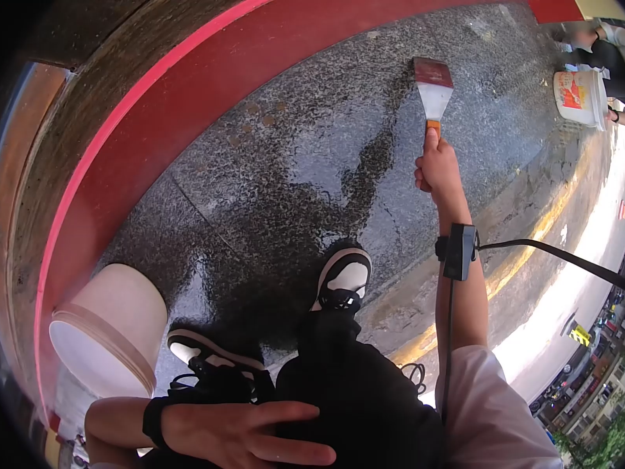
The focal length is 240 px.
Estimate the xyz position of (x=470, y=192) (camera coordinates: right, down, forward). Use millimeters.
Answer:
(385, -104, 489)

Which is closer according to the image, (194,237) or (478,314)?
(478,314)

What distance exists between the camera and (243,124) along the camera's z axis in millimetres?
361

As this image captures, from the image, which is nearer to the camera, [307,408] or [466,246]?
[307,408]

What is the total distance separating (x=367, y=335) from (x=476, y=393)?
0.68 m

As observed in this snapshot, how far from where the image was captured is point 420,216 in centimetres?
48.9

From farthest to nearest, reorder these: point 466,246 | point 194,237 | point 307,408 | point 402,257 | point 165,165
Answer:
1. point 402,257
2. point 194,237
3. point 165,165
4. point 466,246
5. point 307,408

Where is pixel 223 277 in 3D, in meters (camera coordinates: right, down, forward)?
(-0.180, 0.085, 0.455)

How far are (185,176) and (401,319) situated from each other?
802 millimetres

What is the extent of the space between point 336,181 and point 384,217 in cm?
12.9

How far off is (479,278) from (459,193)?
0.12 m

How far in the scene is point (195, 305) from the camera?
0.47m

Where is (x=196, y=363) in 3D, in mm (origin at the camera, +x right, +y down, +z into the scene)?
(-275, 292, 446)

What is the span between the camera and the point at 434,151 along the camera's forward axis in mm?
298

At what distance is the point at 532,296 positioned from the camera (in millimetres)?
953

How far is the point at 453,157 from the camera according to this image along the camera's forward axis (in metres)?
0.30

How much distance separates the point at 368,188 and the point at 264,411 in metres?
0.41

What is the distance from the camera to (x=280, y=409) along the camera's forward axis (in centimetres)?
11.9

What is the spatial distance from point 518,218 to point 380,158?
794 mm

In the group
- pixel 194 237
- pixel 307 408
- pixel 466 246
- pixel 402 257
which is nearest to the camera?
pixel 307 408

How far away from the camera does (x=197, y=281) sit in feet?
1.47

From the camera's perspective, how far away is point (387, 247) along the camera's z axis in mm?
502

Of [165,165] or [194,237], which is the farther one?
[194,237]
